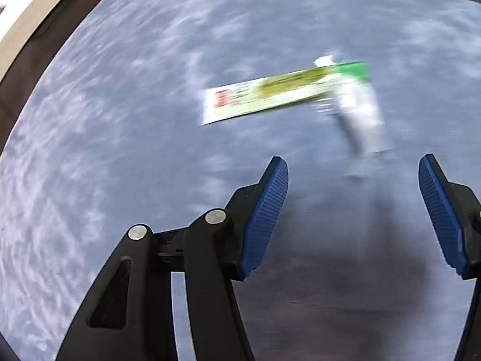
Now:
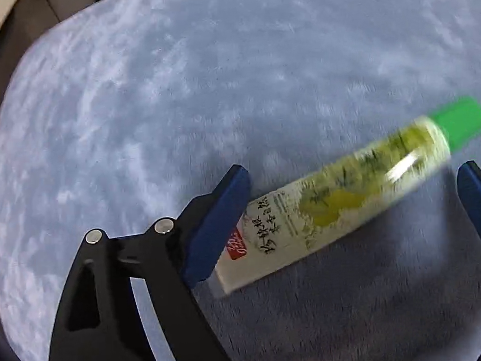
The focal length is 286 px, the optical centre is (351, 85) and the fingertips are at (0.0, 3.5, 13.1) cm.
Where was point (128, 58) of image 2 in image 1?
[212, 9]
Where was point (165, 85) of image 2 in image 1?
[228, 32]
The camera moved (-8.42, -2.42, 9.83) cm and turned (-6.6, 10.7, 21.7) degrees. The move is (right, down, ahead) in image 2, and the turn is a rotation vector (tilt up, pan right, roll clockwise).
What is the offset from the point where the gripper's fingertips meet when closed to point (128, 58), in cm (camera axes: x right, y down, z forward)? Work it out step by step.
Same point in image 1: (212, 9)
Lens distortion: too large to triangulate
Depth ≈ 15.8 cm
Right of the camera ≈ -16.0 cm
Down from the camera ≈ -2.0 cm
Offset = (right, down, depth) − fingertips = (-16.0, -2.0, 15.8) − (0.0, 3.5, 13.1) = (-16.0, -5.5, 2.7) cm
Between the fingers? no
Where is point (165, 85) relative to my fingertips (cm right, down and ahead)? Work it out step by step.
Same point in image 1: (228, 32)
Lens distortion: too large to triangulate
Depth ≈ 14.6 cm
Right of the camera ≈ -11.3 cm
Down from the camera ≈ 0.0 cm
Offset = (right, down, depth) − fingertips = (-11.3, 0.0, 14.6) − (0.0, 3.5, 13.1) = (-11.3, -3.5, 1.5) cm
Between the fingers? no
